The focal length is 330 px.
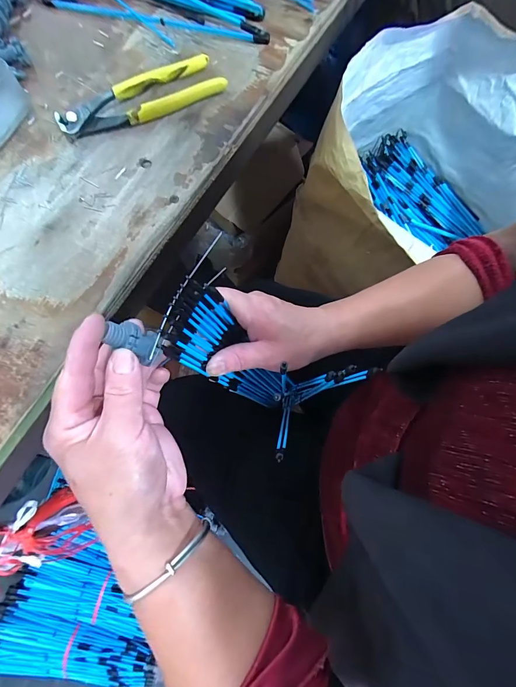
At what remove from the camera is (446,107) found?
57.1cm

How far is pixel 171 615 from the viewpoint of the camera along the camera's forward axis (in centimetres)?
17.7

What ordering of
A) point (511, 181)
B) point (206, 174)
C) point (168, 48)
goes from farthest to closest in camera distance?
1. point (511, 181)
2. point (168, 48)
3. point (206, 174)

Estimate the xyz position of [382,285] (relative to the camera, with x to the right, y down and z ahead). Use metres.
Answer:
(0.114, -0.053, 0.302)

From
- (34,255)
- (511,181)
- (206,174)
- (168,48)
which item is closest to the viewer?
(34,255)

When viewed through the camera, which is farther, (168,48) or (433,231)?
(433,231)

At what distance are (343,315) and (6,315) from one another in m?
0.277

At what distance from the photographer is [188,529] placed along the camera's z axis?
0.203m

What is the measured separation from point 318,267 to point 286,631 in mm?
555

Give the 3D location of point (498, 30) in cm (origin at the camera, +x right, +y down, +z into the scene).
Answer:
(33.4, -43.5, 45.8)

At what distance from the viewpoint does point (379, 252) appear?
52.8 centimetres

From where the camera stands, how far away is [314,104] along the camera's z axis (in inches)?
29.23

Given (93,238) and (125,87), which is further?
(125,87)

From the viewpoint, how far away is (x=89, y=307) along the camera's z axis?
269 millimetres

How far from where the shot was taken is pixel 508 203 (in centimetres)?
57.9

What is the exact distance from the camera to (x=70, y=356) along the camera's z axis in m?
0.187

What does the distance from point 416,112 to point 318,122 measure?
0.265m

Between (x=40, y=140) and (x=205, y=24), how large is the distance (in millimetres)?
234

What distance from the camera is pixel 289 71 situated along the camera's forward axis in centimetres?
35.1

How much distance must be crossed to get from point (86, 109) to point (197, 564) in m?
0.398

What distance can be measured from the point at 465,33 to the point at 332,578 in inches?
27.78

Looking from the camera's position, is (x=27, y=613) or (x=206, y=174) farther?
(x=27, y=613)

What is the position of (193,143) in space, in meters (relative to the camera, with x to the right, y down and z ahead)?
(-0.063, -0.195, 0.323)
